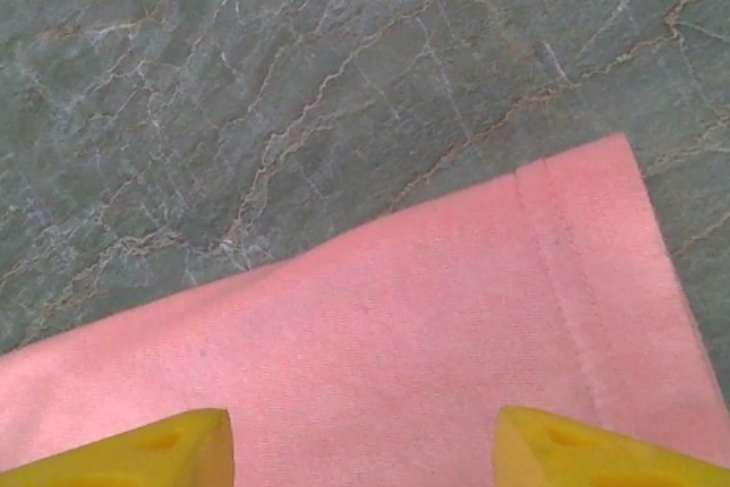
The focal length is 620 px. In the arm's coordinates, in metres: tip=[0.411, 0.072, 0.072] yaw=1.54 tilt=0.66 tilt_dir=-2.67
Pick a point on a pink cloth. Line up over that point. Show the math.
Pink cloth: at (362, 359)
Where the gripper would land: (442, 381)
Offset right in the picture: about -0.019 m
Offset up in the picture: about 0.004 m
Picture right, in the arm's axes = (cos(yaw), sin(yaw)) = (cos(1.54), sin(1.54)) = (0.031, 1.000)
Picture up, in the arm's axes = (-sin(yaw), cos(yaw)) = (-1.000, 0.031)
Move = offset right * picture right + offset up * picture up = -0.019 * (0.031, 1.000) + 0.004 * (-1.000, 0.031) = (-0.005, -0.019) m
Goal = tip + move = (0.411, 0.072) + (-0.005, -0.019) = (0.406, 0.053) m
Length of the move = sqrt((-0.005)^2 + (-0.019)^2) = 0.01965 m
Lined up before the move (within 0.02 m)? 0.01965 < 0.02, so yes
